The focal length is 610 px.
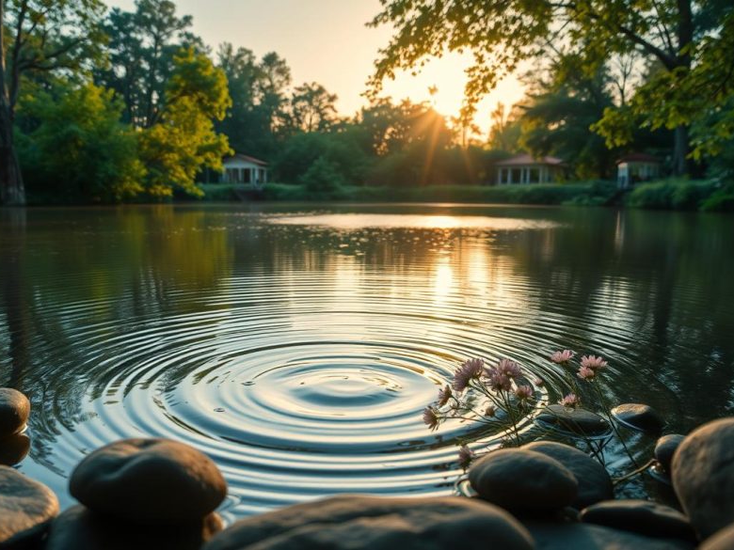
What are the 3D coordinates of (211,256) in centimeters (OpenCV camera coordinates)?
(-303, -37, 1166)

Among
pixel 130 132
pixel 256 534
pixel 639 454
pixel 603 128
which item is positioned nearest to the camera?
pixel 256 534

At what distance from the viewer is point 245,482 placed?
277 cm

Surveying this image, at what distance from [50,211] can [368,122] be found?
139 feet

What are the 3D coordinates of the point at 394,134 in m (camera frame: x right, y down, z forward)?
(2.95, -15.09, 65.24)

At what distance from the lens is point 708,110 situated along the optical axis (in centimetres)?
737

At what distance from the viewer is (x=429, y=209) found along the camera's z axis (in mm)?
37476

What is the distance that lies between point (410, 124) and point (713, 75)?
194ft

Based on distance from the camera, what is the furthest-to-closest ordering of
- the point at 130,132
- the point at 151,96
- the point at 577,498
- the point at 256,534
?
the point at 151,96 > the point at 130,132 > the point at 577,498 > the point at 256,534

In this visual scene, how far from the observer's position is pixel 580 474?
2.68m

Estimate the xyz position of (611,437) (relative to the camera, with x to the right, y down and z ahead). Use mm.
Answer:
(1329, 887, 3342)

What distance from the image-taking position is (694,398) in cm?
404

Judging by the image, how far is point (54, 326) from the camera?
5.67m

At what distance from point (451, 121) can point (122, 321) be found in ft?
23.6

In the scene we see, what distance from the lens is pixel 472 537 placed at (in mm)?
1792

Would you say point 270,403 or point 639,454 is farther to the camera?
point 270,403

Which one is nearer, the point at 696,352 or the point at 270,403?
the point at 270,403

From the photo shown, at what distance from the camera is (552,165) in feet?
209

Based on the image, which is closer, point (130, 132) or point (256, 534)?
point (256, 534)

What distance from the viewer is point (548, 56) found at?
11774 millimetres

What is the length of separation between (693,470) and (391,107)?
2596 inches

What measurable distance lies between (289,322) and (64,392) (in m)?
2.28

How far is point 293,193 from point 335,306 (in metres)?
48.9
